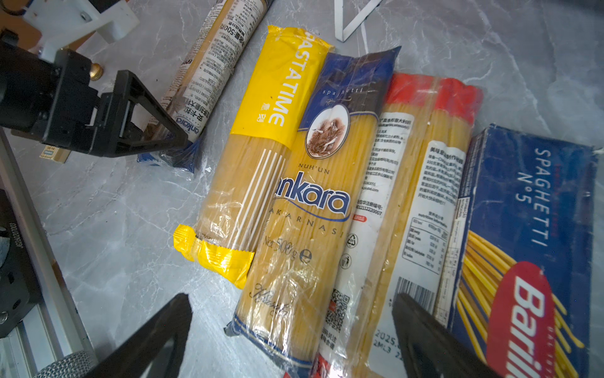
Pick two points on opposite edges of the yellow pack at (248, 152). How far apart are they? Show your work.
Real size ≈ 26.1 cm
Edge pixels: (206, 267), (294, 28)
Apparent size = sqrt((294 - 206)^2 + (267 - 28)^2) = 255 px
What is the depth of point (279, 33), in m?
0.258
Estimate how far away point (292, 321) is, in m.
0.146
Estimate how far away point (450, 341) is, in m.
0.067
